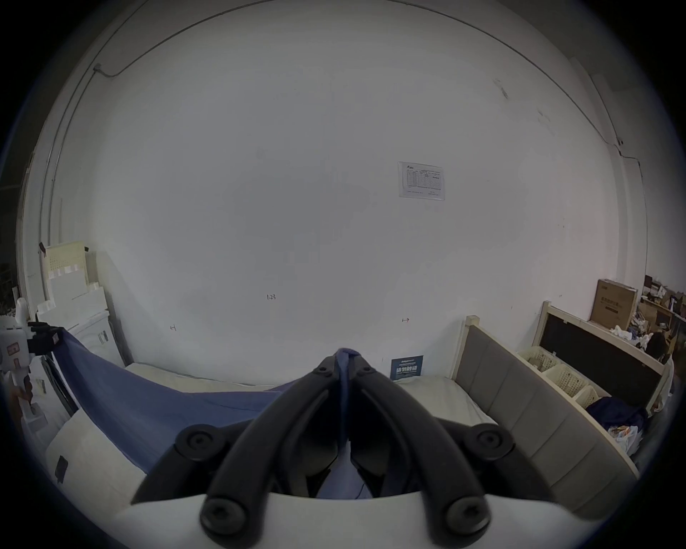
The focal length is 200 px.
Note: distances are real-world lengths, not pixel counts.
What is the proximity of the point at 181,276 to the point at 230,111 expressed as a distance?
0.860m

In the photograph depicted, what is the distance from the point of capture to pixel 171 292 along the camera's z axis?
82.4 centimetres

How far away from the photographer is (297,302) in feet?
2.835

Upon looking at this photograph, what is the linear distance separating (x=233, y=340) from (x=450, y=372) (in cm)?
117.2

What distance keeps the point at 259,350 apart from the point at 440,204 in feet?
3.570

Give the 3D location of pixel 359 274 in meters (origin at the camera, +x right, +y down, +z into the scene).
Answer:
(0.069, -0.003, 0.853)

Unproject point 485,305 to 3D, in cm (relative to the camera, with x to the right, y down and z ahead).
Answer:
(77.3, 16.5, 91.7)

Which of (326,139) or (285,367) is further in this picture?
(285,367)

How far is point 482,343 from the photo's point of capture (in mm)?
727

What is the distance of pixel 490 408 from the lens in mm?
553

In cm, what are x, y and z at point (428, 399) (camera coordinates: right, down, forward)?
(38.8, 56.7, 75.8)

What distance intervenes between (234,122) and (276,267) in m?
0.741

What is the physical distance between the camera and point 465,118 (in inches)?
28.17

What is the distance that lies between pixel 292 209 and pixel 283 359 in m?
0.694

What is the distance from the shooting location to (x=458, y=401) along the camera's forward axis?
69.1 centimetres

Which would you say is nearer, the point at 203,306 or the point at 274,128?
the point at 274,128

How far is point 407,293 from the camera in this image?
2.885ft

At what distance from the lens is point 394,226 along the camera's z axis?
0.822 meters

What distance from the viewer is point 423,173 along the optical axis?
30.76 inches

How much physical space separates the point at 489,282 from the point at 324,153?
102.0 centimetres
